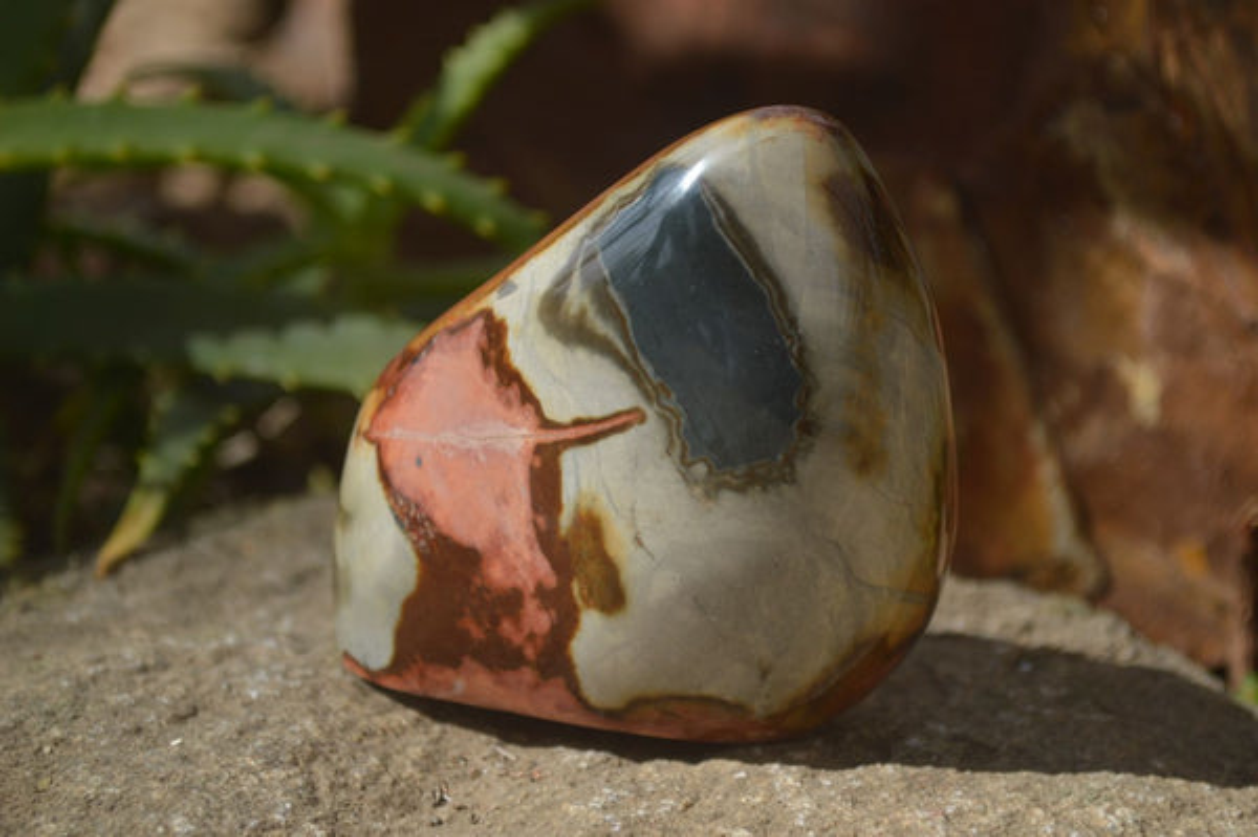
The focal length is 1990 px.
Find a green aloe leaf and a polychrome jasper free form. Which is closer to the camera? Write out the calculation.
Green aloe leaf: at (307, 351), depth ≈ 37.8 cm
Polychrome jasper free form: at (663, 454), depth ≈ 26.7 cm
Compare the depths: 26.7 < 37.8
Answer: polychrome jasper free form
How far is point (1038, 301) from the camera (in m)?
0.38
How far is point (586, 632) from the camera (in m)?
0.27
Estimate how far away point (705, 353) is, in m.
0.27
